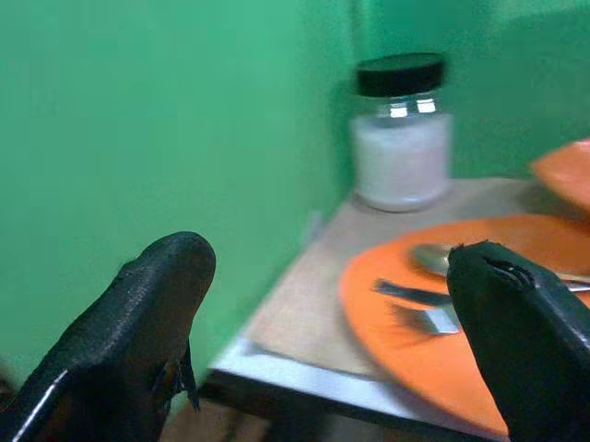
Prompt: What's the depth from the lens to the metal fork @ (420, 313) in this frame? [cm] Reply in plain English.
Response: The estimated depth of the metal fork @ (420, 313) from the camera is 28.5 cm.

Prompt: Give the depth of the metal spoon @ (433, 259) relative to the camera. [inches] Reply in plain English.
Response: The range from the camera to the metal spoon @ (433, 259) is 12.9 in.

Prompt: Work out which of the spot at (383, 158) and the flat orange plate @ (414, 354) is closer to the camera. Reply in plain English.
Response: For the spot at (383, 158) versus the flat orange plate @ (414, 354), closer to the camera is the flat orange plate @ (414, 354).

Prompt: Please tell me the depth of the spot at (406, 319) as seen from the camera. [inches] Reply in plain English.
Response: The spot at (406, 319) lies at roughly 11.2 in from the camera.

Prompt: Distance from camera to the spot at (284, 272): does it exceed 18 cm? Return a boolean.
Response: true

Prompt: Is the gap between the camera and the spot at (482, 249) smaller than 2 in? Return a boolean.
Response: false

